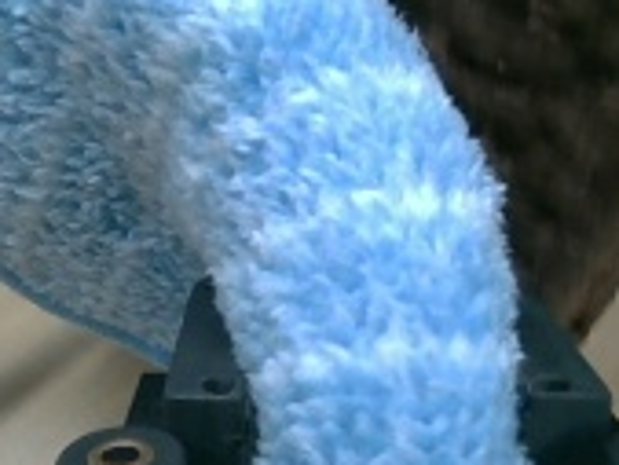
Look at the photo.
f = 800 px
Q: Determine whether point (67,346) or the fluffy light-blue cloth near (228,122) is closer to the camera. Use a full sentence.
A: Of point (67,346) and the fluffy light-blue cloth near (228,122), the one in front from the camera's view is the fluffy light-blue cloth near (228,122).
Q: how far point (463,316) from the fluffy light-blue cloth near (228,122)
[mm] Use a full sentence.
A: The distance of point (463,316) from the fluffy light-blue cloth near (228,122) is about 28mm.
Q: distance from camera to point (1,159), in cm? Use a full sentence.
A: The range from the camera to point (1,159) is 9.4cm.
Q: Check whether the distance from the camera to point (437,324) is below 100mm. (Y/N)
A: Y
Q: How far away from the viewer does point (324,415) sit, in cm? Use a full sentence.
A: Relative to the camera, point (324,415) sits at a depth of 6.8cm.
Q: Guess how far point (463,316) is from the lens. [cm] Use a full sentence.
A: The camera is separated from point (463,316) by 7.1cm.
